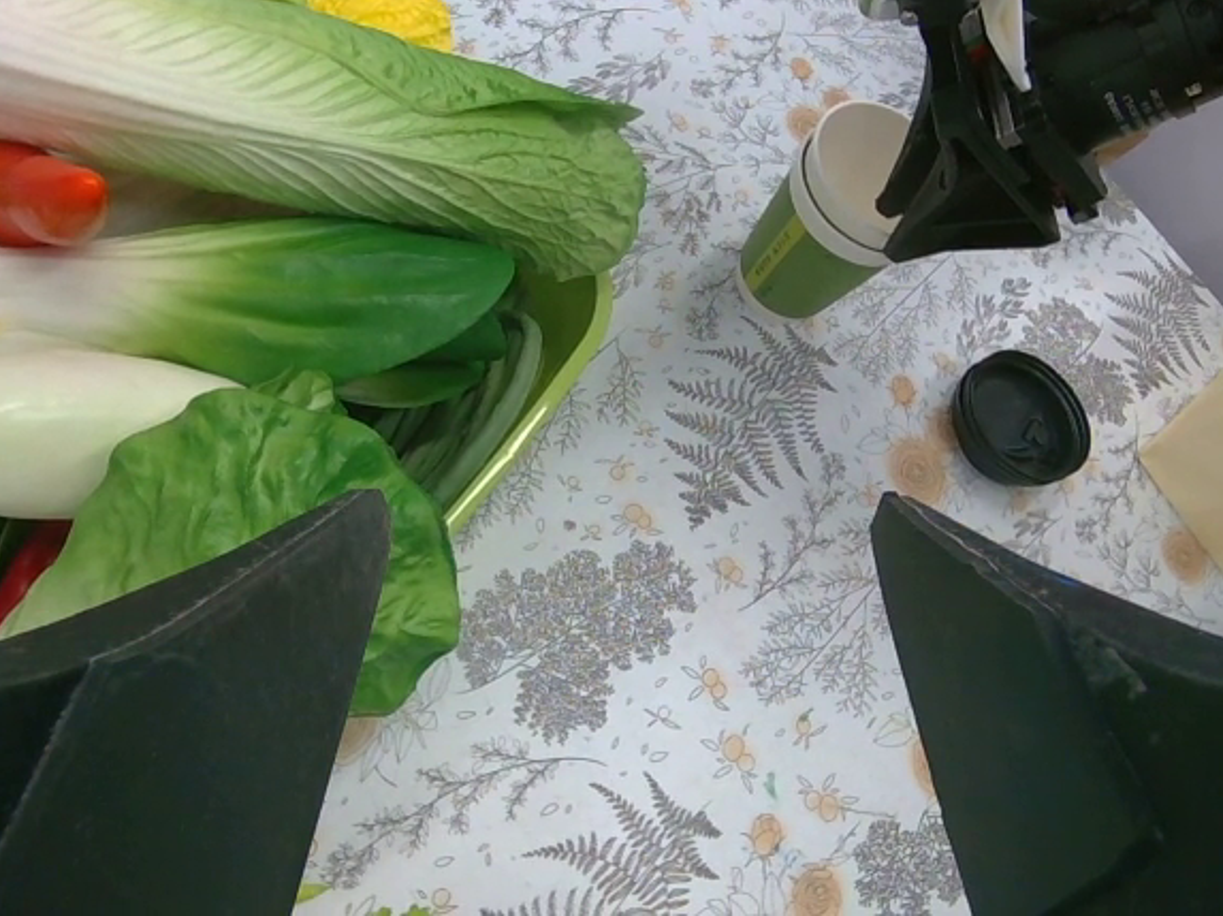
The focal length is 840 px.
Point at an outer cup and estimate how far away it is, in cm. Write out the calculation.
Pixel: (814, 248)
Edge pixels: (780, 317), (901, 113)
Size in the image = sqrt((901 - 780)^2 + (317 - 113)^2) = 237 px
True size: about 13.5 cm
Depth = focal length * true size / size in the image = 840 * 13.5 / 237 = 47.8 cm
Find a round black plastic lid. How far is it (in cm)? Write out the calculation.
Pixel: (1023, 430)
Edge pixels: (988, 360), (1051, 484)
Size in the image = sqrt((1051 - 988)^2 + (484 - 360)^2) = 139 px
True size: about 9.0 cm
Depth = focal length * true size / size in the image = 840 * 9.0 / 139 = 54.4 cm
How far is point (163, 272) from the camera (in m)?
0.310
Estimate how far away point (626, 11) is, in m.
0.598
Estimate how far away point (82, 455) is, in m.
0.276
